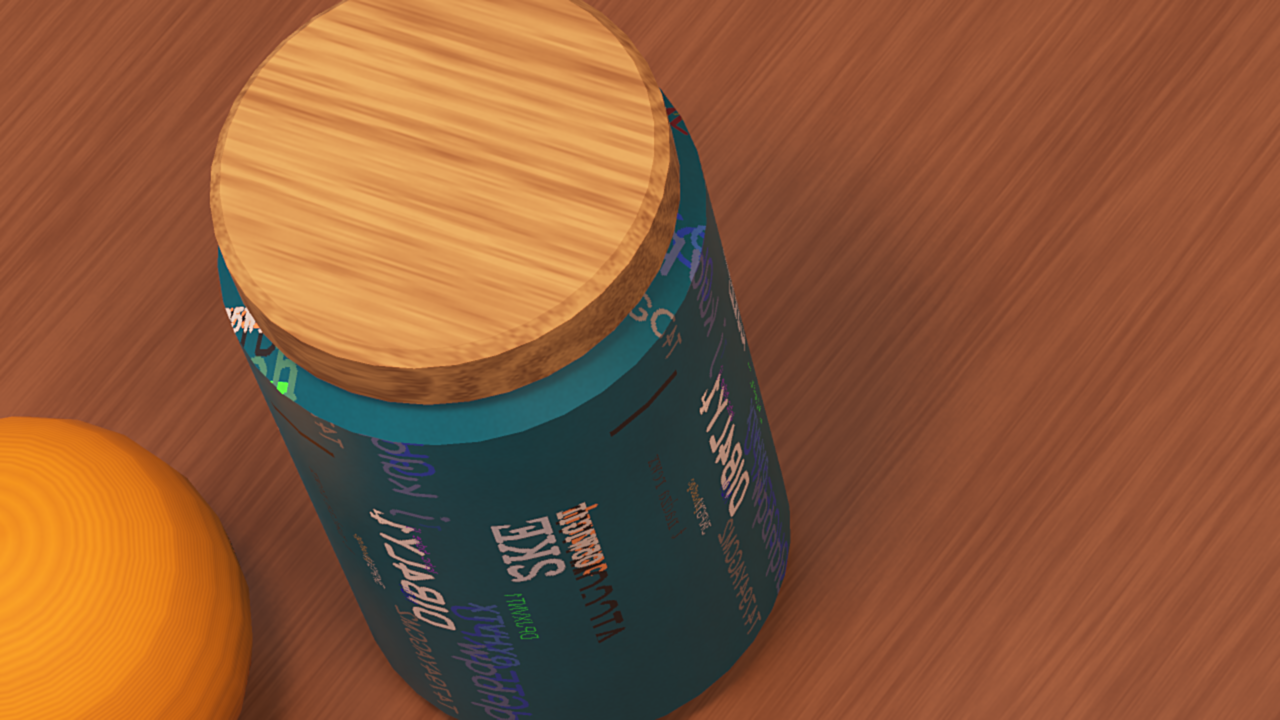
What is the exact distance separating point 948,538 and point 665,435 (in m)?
0.10

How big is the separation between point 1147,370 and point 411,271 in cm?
17.5

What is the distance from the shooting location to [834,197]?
2.696ft

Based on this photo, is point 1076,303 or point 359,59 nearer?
point 359,59

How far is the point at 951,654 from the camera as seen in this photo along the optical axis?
0.77 m

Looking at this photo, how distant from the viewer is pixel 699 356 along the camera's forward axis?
2.295ft

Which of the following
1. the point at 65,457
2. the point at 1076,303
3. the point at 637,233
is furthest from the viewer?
the point at 1076,303

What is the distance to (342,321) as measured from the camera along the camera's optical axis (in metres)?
0.67

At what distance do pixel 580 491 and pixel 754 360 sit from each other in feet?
0.38

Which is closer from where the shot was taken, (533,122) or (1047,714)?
(533,122)

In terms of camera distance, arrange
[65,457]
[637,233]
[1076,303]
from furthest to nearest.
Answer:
[1076,303] > [65,457] > [637,233]

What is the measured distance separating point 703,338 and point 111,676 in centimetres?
11.4

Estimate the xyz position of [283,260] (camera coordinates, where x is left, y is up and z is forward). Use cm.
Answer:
(5.3, 1.5, 67.5)

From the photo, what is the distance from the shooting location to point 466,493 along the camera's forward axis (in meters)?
0.69

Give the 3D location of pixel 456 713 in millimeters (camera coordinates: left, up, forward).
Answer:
(31, -60, 772)

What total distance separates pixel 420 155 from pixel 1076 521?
0.523 ft

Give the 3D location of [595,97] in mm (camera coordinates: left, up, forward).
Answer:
(7, 40, 681)

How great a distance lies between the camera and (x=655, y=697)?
0.76 metres

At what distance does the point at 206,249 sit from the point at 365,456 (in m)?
0.16

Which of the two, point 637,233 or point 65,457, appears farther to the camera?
point 65,457

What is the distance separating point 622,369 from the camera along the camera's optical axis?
2.230ft

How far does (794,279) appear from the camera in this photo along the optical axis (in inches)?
32.07

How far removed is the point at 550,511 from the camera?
70.0 cm
